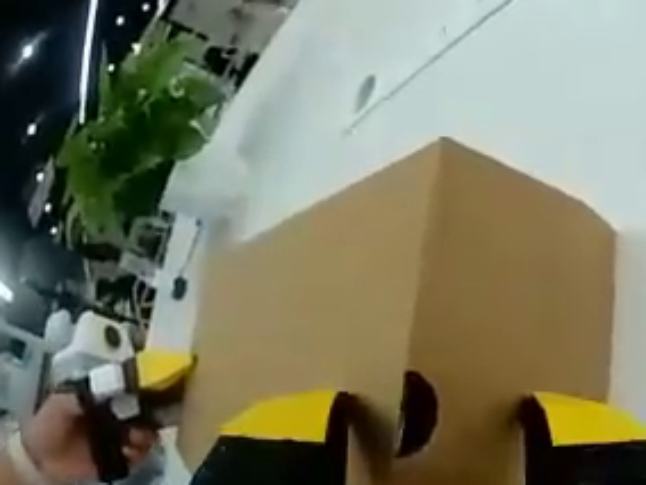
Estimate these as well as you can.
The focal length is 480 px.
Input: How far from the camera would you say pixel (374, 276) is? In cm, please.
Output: 12.9 cm.
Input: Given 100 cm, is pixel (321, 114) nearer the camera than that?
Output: Yep.
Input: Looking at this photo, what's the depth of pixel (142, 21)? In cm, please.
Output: 550.7 cm.
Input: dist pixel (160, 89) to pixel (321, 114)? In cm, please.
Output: 31.2 cm.
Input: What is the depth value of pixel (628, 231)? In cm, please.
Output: 15.8 cm.
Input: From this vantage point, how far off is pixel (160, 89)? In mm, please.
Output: 707 mm.
